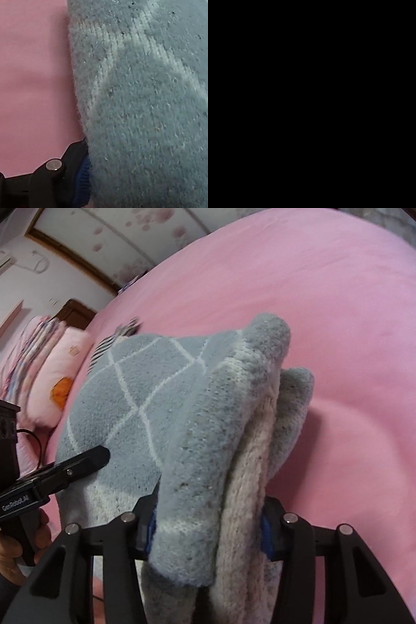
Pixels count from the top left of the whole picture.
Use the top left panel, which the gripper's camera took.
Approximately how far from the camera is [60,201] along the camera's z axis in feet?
0.24

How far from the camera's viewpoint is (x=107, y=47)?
104 mm

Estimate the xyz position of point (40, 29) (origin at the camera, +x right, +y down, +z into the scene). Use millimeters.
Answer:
(-82, -87, 257)

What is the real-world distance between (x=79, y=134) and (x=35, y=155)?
0.173 feet

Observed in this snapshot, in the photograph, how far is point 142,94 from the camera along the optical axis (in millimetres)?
91

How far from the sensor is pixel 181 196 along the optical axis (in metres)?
0.08

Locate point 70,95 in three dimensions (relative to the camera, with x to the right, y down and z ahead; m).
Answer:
(-0.037, -0.009, 0.245)

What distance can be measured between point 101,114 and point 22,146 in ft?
0.53

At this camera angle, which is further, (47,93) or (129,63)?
(47,93)

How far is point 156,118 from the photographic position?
0.282 feet

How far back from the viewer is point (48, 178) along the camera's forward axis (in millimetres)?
78

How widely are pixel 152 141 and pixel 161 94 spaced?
2.0 cm

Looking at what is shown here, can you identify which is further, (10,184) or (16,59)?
(16,59)

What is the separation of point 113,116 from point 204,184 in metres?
0.05

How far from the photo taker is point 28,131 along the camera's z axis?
0.751ft

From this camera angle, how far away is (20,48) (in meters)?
0.25

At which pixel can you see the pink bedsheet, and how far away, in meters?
[0, 73], 0.238 meters

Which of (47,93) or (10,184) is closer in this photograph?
(10,184)
